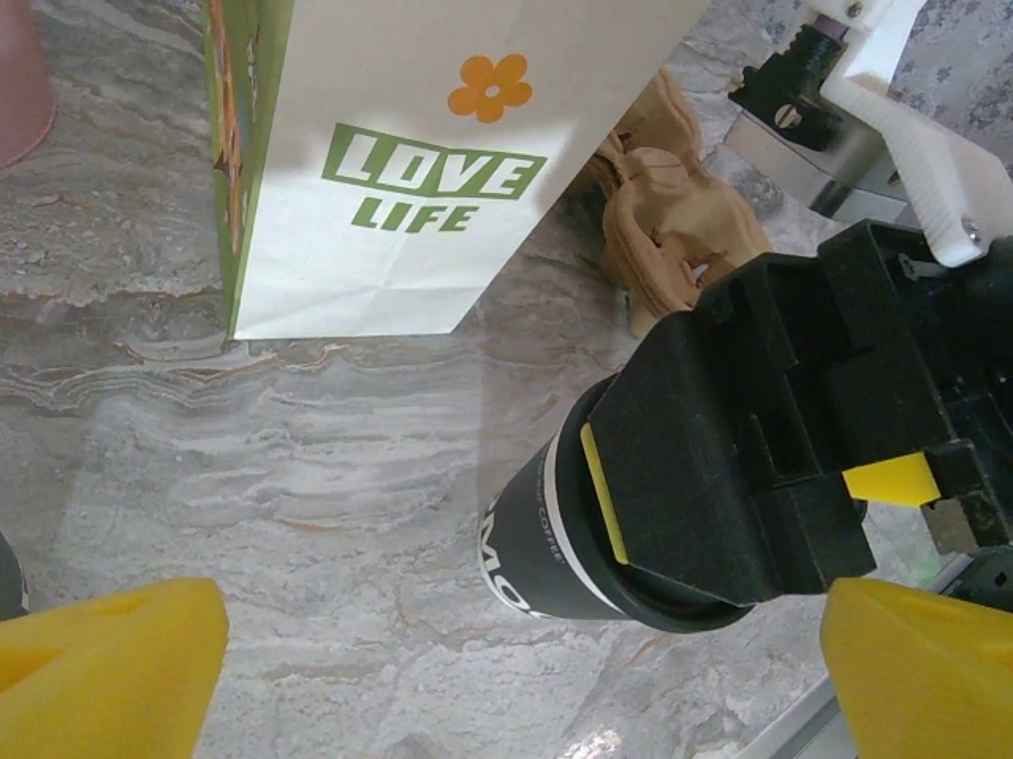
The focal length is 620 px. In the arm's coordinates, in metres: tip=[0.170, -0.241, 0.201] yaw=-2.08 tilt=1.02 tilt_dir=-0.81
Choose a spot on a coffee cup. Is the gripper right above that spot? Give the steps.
Coffee cup: at (532, 554)
Spot straight below the gripper: (317, 677)
Gap right in the image ≈ 0.058 m
Gap up in the image ≈ 0.038 m
Image right, in the arm's axes = (cos(yaw), sin(yaw)) = (cos(-2.08), sin(-2.08)) = (-0.487, -0.873)
Image up, in the arm's axes = (-sin(yaw), cos(yaw)) = (0.873, -0.487)
Move = gap right × image right + gap up × image up = 0.058 × (-0.487, -0.873) + 0.038 × (0.873, -0.487) = (0.005, -0.069) m
Goal = tip + move = (0.170, -0.241) + (0.005, -0.069) = (0.175, -0.310) m
Distance to move = √(0.005² + (-0.069)²) = 0.069 m
Lined up (within 0.02 m)? 0.069 ≥ 0.02, so no
